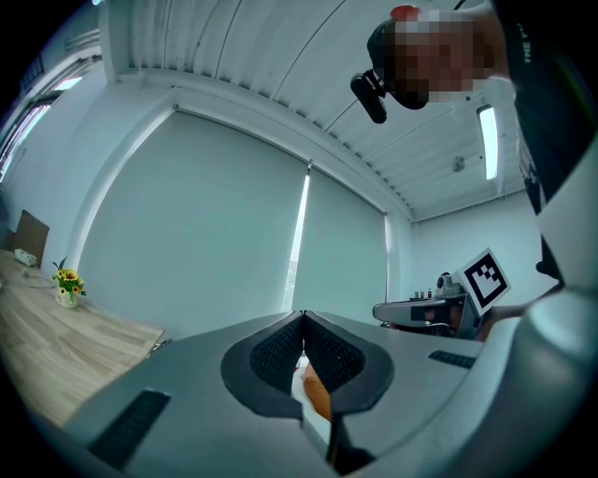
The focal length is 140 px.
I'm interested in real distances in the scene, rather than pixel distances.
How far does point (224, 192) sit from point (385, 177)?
90.82 inches

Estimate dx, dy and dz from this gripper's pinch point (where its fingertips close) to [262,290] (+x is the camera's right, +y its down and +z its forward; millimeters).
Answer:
(-322, 361, 973)

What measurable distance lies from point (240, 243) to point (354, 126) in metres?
1.79

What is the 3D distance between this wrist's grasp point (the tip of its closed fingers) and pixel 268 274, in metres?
1.09

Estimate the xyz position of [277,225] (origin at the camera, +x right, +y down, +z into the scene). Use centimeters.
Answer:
(-21.7, -13.0, 126.7)

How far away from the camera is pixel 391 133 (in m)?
1.29

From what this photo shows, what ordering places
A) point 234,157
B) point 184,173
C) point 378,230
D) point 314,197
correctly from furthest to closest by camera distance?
point 378,230, point 314,197, point 234,157, point 184,173

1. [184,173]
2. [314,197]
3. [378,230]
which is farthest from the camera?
[378,230]

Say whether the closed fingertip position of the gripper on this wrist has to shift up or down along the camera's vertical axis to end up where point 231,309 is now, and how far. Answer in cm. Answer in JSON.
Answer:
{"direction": "down", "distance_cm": 46.8}

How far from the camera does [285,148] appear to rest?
4.765 feet

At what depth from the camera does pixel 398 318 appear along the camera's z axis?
156 mm

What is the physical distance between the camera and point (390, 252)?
213.6 centimetres

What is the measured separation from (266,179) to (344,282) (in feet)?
4.49

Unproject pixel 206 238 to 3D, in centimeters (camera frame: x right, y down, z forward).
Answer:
(-69.6, -0.9, 93.5)

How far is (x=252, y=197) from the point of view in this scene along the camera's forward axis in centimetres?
119.3

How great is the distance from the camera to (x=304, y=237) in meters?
1.36

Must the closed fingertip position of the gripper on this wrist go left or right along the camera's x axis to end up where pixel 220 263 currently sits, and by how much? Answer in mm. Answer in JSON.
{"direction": "left", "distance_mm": 601}

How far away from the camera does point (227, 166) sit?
1.11m

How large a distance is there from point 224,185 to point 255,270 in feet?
2.52

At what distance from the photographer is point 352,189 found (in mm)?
1948

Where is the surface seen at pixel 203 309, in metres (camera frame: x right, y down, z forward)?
(-0.690, 0.495, 0.821)

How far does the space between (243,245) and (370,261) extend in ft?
5.43

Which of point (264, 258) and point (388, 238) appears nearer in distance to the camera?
point (264, 258)

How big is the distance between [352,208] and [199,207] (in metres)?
1.79

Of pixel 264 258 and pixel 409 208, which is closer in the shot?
pixel 264 258

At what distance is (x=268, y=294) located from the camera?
3.624 feet

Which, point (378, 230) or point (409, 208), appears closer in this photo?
point (378, 230)
